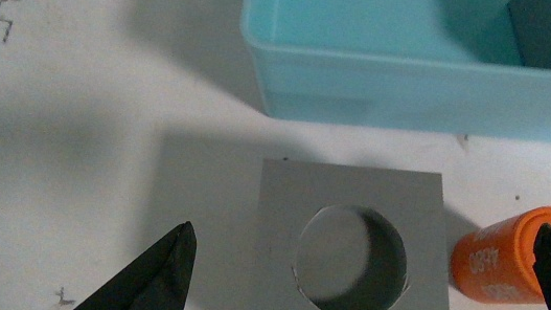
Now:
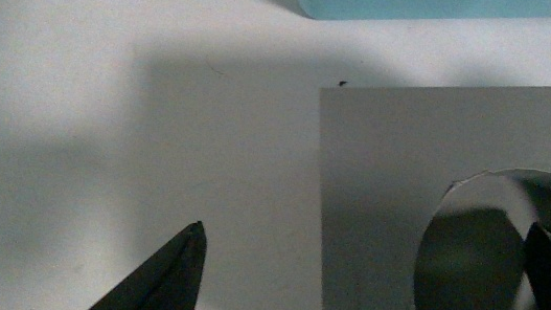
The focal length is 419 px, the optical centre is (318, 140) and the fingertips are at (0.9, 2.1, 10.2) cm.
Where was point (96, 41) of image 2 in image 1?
[131, 118]
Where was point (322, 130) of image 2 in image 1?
[261, 179]
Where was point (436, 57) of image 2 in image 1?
[344, 147]
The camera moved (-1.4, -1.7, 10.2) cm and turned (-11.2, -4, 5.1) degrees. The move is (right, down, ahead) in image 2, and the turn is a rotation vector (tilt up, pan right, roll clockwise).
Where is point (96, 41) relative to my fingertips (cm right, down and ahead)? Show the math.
In image 1: (131, 118)
Lens distortion: small
With the camera's turn undone = (131, 118) rotated by (11.2, 4, -5.1) degrees = (156, 52)
Disparity in x = 156 − 96 = 60 px
Pixels from centre = 156 − 318 = -162 px
Depth = (focal length × move right − pixels from centre × move ahead) / disparity = (419 × (-1.4) − (-162) × 10.2) / 60 = (-586.6 − (-1652.4)) / 60 = 1065.8 / 60 = 17.8 cm
Right of the camera = (x − centre x) × depth / focal length = (96 − 318) × 17.8 / 419 = -9.4 cm
Down from the camera = (y − centre y) × depth / focal length = (41 − 140) × 17.8 / 419 = -4.2 cm
Offset = (right, down, depth) − fingertips = (-9.4, -4.2, 17.8) − (0.9, 2.1, 10.2) = (-10.3, -6.3, 7.6) cm
Between the fingers? no
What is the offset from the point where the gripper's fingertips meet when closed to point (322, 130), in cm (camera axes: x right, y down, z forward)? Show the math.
In image 1: (261, 179)
Lens distortion: small
With the camera's turn undone = (261, 179) rotated by (11.2, 4, -5.1) degrees = (291, 101)
Disparity in x = 291 − 322 = -31 px
Pixels from centre = 291 − 318 = -27 px
Depth = (focal length × move right − pixels from centre × move ahead) / disparity = (419 × (-1.4) − (-27) × 10.2) / (-31) = (-586.6 − (-275.4)) / (-31) = -311.2 / (-31) = 10.0 cm
Right of the camera = (x − centre x) × depth / focal length = (322 − 318) × 10.0 / 419 = 0.1 cm
Down from the camera = (y − centre y) × depth / focal length = (130 − 140) × 10.0 / 419 = -0.2 cm
Offset = (right, down, depth) − fingertips = (0.1, -0.2, 10.0) − (0.9, 2.1, 10.2) = (-0.8, -2.3, -0.2) cm
Between the fingers? no
